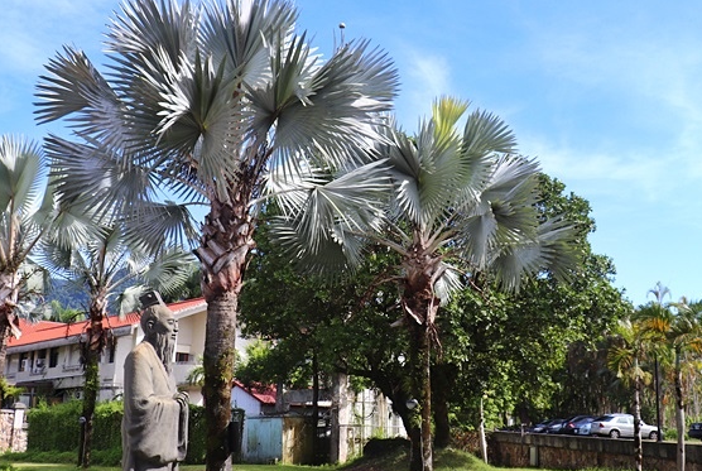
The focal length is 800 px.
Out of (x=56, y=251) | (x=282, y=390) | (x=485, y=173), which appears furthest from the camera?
(x=282, y=390)

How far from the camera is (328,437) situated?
30.7 metres

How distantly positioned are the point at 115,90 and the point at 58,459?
722 inches

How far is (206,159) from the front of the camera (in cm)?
1040

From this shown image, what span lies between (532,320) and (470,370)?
2710mm

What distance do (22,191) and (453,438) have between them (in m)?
20.0

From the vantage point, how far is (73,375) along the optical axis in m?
40.7

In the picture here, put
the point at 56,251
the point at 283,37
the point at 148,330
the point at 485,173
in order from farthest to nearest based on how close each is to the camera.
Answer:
the point at 56,251 → the point at 485,173 → the point at 283,37 → the point at 148,330

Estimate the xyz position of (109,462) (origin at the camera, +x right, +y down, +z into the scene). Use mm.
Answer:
(-7129, 6716, 24079)

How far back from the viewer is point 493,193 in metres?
14.6

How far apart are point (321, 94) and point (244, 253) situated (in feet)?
8.06

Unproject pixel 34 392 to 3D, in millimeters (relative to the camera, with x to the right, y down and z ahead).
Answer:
(-16616, 8244, 43131)

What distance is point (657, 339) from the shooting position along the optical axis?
23.0 metres

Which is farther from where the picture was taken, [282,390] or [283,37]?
[282,390]

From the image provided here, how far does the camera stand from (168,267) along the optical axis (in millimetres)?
22621

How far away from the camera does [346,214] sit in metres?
12.1

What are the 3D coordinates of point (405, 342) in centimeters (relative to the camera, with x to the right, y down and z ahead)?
(153, 298, 2224)

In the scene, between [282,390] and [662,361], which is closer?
[662,361]

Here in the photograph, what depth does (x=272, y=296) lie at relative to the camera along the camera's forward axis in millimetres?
24102

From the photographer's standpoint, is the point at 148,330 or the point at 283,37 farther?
the point at 283,37

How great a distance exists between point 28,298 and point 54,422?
845 cm

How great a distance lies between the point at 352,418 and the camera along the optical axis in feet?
106

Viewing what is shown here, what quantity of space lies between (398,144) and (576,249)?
428 cm
